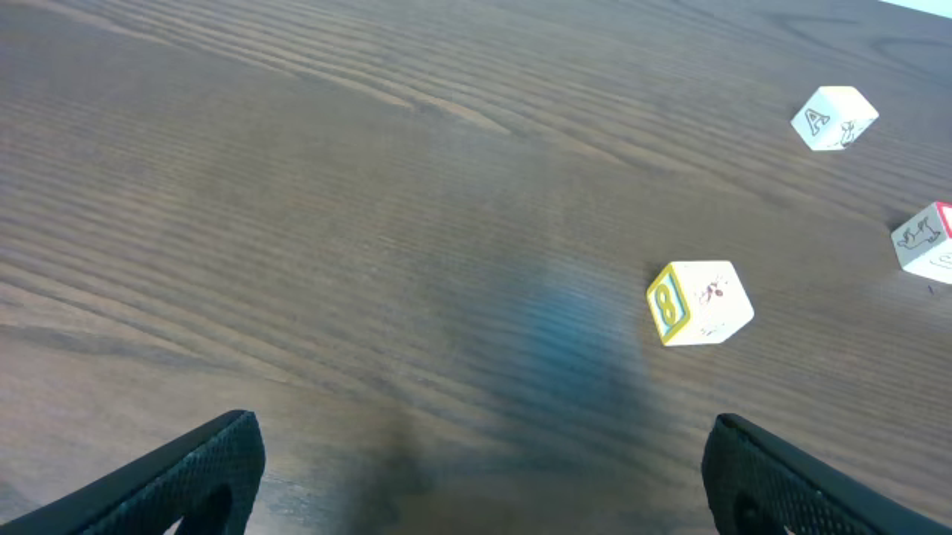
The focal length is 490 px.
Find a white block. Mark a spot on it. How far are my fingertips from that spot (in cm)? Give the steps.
Where the fingertips would meet: pixel (475, 439), depth ≈ 9.5 cm
White block: pixel (835, 118), depth ≈ 31.1 cm
Forward = object depth − fingertip depth = 31.1 − 9.5 = 21.6 cm
Right of the fingertips ≈ 23.2 cm
Down from the fingertips ≈ -13.1 cm
Straight-line distance = √(forward² + right² + down²) = √(21.6² + 23.2² + (-13.1)²) = 34.3 cm
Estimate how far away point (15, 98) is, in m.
0.257
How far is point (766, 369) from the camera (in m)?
0.228
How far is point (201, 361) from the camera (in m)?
0.194
